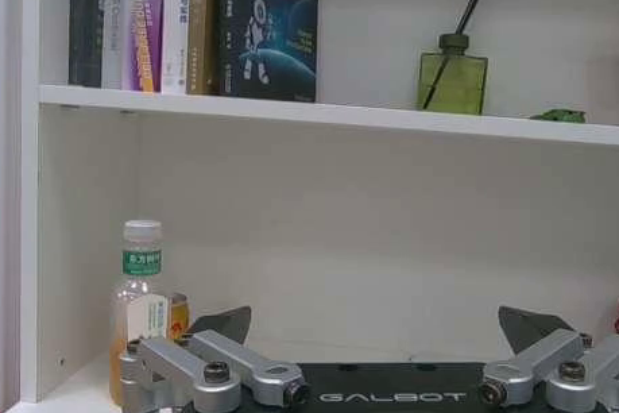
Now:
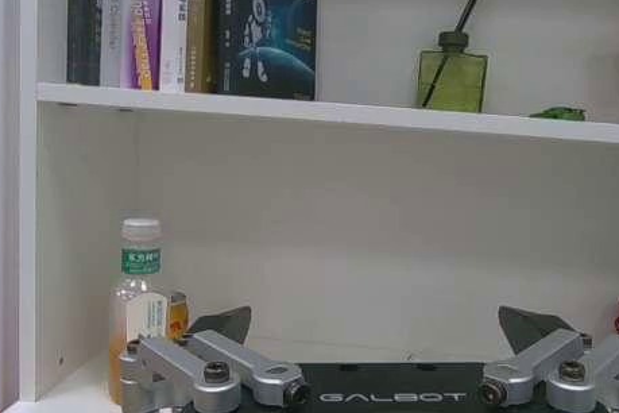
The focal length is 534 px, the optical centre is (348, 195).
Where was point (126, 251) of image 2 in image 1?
[127, 253]
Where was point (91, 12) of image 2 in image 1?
[92, 14]
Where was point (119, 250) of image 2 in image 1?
[120, 252]
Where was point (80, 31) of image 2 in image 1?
[81, 33]
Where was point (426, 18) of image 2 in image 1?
[427, 19]
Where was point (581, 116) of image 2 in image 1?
[582, 118]
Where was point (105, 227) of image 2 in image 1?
[106, 228]
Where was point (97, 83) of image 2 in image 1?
[99, 84]
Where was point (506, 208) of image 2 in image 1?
[506, 210]
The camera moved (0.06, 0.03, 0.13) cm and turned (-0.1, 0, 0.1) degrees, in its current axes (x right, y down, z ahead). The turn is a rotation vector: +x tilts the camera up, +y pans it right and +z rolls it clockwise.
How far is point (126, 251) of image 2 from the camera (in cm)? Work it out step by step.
Match in image 1: (127, 253)
Lens distortion: small
Without the rotation = (127, 253) rotated by (0.1, 0, -0.1) degrees = (127, 252)
Disparity in x = 127 - 126 = 1 px, too small to triangulate
Estimated depth ≈ 53.3 cm
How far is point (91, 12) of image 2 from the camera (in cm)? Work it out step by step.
Match in image 1: (92, 14)
Lens distortion: small
Without the rotation = (92, 14) rotated by (0.1, 0, -0.1) degrees = (92, 13)
Disparity in x = 92 - 91 = 1 px, too small to triangulate
Estimated depth ≈ 58.8 cm
